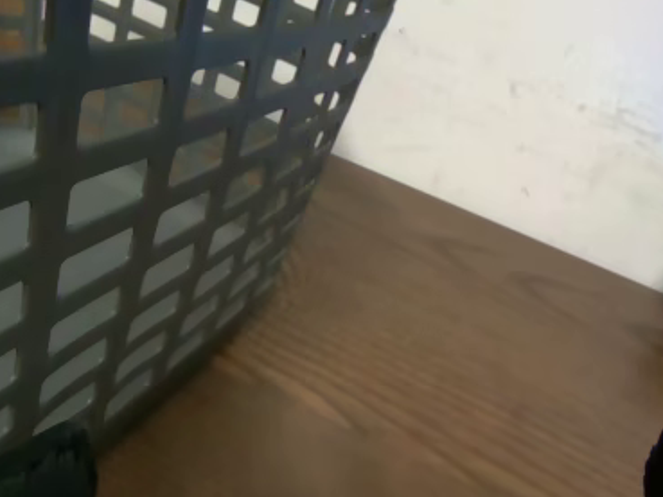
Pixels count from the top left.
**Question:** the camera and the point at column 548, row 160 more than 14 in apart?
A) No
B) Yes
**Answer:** B

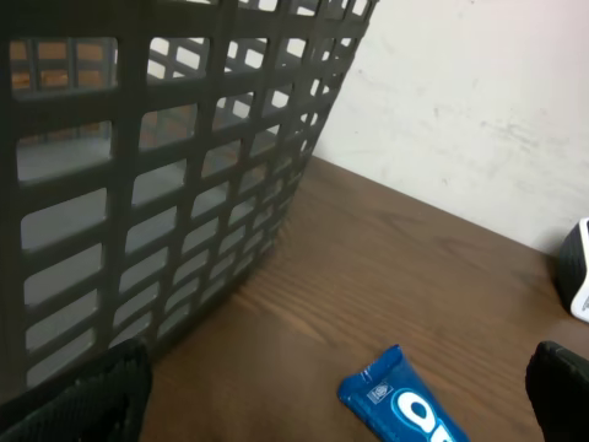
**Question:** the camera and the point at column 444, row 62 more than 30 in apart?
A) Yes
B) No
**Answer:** B

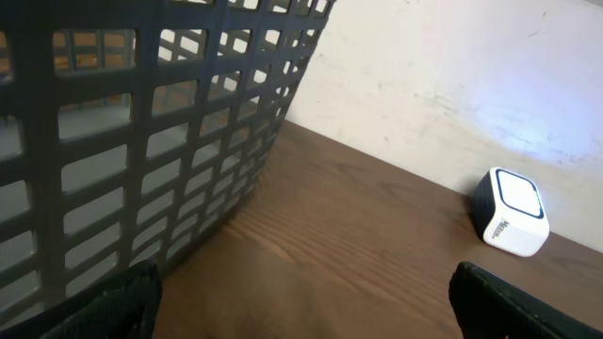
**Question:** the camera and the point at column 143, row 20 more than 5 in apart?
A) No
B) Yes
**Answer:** A

